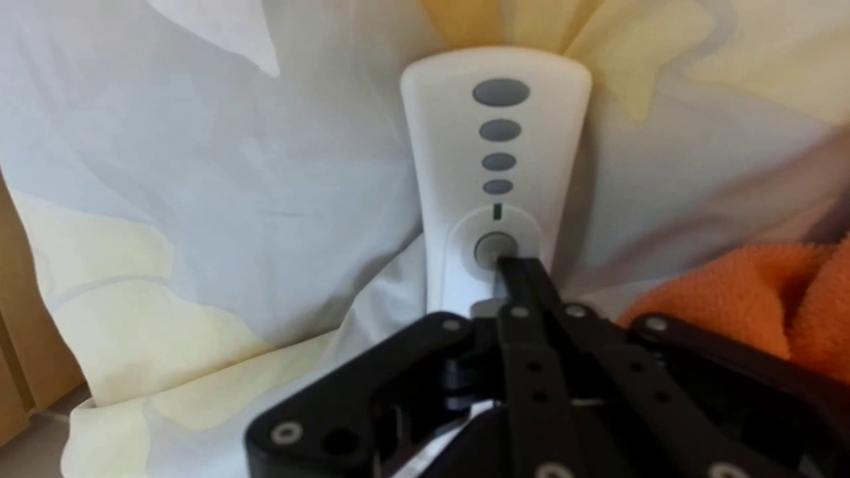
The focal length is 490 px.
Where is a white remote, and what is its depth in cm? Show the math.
Position in the image: (445, 153)
Edge pixels: (418, 187), (571, 169)
Apparent size = √((571 − 418)² + (187 − 169)²) = 154 px
Physical size ≈ 4.8 cm
Distance = focal length × physical size ÷ apparent size = 490 × 4.8 ÷ 154 = 15.3 cm
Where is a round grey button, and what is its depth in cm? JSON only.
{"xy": [492, 248], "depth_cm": 16.3}
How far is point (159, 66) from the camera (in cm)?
17.0
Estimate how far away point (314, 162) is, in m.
0.177
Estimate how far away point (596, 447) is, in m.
0.084
